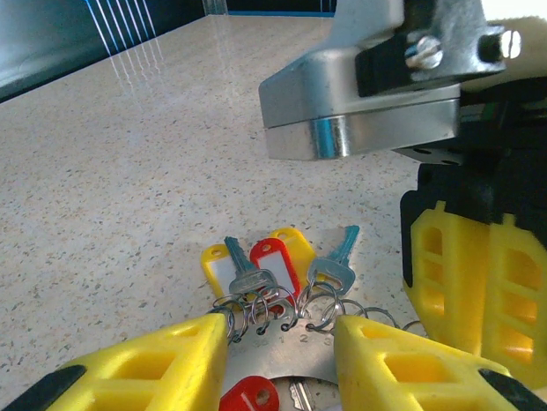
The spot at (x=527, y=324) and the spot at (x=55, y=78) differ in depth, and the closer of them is the spot at (x=527, y=324).
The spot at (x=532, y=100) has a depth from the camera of nine centimetres.
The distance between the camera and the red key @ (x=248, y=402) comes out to thirteen centimetres.
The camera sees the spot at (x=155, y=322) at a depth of eighteen centimetres.
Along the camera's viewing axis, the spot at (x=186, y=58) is fifty-one centimetres out.
